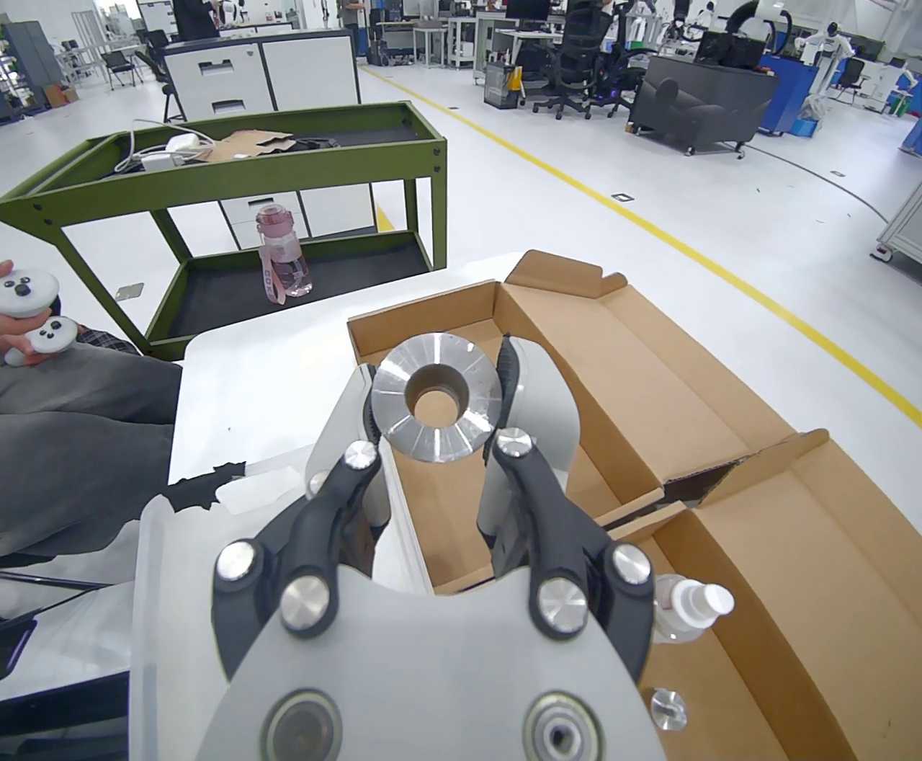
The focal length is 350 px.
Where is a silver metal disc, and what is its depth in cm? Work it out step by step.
Location: (427, 363)
Opposite edges: (436, 333), (436, 462)
Apparent size = 462 - 333 = 129 px
Actual size ≈ 4.2 cm
Distance from the camera = focal length * actual size / apparent size = 350 * 4.2 / 129 = 11.4 cm
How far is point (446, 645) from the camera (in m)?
0.053
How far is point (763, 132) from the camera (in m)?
3.331
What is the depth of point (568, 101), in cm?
360.7
